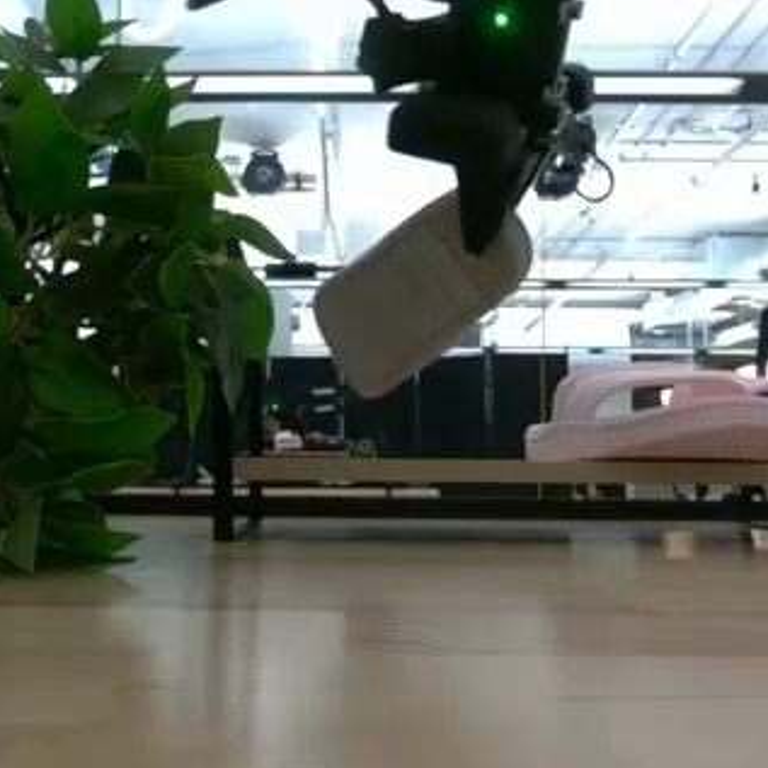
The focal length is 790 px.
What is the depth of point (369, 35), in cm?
43.1
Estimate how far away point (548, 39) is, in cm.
41.3
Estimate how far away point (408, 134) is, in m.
0.39
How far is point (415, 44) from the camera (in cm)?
43.0
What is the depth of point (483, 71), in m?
0.42
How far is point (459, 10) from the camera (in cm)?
42.1
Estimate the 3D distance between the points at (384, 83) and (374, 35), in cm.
3.3
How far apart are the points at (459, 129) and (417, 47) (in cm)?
8.2
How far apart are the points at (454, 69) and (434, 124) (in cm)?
6.8
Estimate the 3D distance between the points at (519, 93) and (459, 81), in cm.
3.4
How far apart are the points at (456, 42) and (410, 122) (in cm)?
7.1
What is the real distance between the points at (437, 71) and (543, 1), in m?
0.07
